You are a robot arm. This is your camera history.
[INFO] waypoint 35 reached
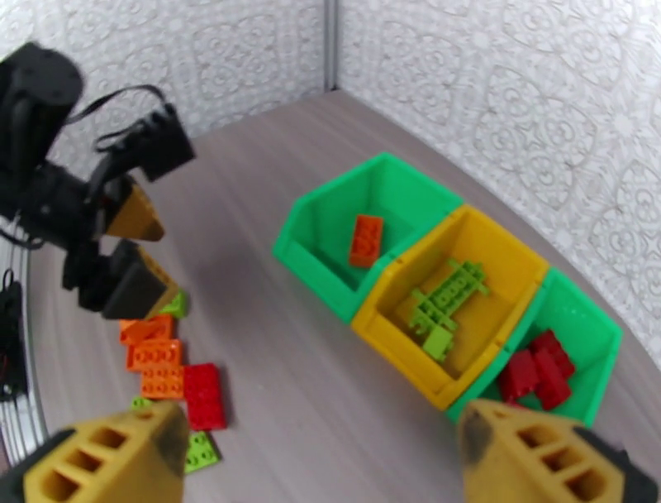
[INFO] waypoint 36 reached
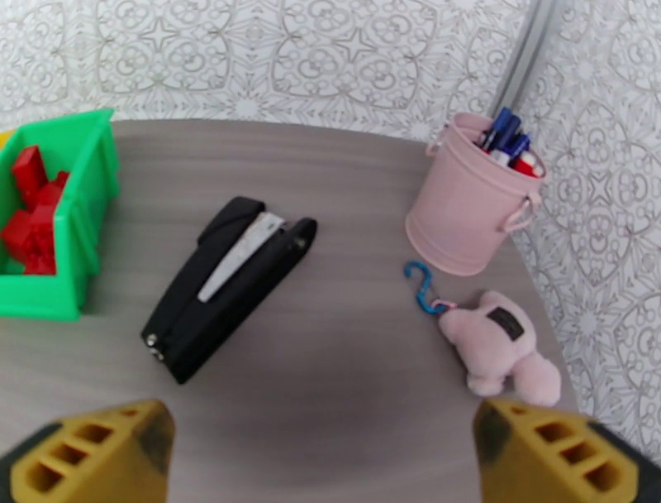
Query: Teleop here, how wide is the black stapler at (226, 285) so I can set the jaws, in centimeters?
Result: I'd say 5.8cm.
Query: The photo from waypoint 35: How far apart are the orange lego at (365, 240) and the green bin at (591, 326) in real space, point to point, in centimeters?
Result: The distance is about 28.2cm.
